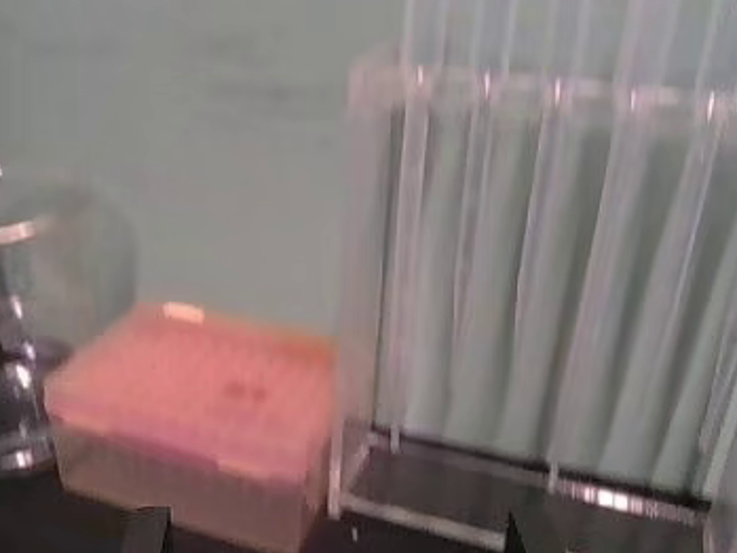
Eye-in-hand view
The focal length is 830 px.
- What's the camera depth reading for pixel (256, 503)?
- about 32.1 cm
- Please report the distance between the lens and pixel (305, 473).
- about 31.1 cm
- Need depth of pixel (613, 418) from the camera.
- about 37.4 cm
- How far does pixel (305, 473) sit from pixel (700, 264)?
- about 17.2 cm
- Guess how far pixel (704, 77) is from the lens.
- about 30.1 cm
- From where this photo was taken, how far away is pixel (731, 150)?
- about 31.1 cm
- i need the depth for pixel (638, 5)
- about 29.8 cm
